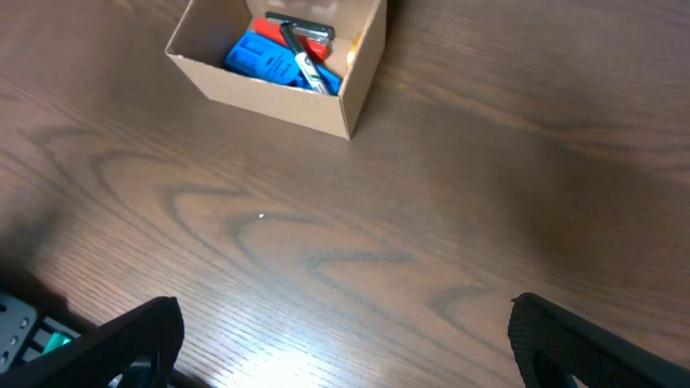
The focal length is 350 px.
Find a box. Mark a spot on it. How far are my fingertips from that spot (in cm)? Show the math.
Where the fingertips would meet: pixel (340, 320), depth ≈ 9.5 cm
Box: pixel (217, 19), depth ≈ 40.7 cm
Forward = object depth - fingertip depth = 40.7 - 9.5 = 31.2 cm
Right of the fingertips ≈ -14.5 cm
Down from the fingertips ≈ -23.7 cm
Total distance = √(forward² + right² + down²) = √(31.2² + (-14.5)² + (-23.7)²) = 41.8 cm
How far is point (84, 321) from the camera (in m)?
0.392
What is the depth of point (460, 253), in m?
0.368
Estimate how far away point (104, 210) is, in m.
0.423
